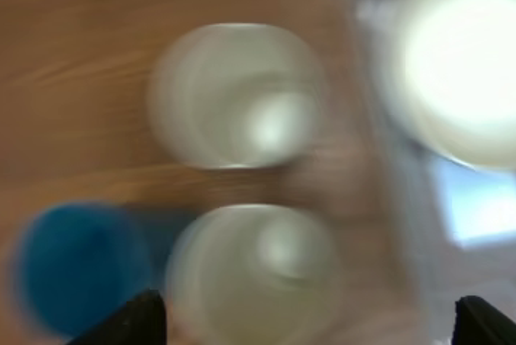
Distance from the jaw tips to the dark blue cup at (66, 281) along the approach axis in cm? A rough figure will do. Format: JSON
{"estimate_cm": 19}
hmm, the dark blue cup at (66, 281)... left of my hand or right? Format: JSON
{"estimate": "left"}
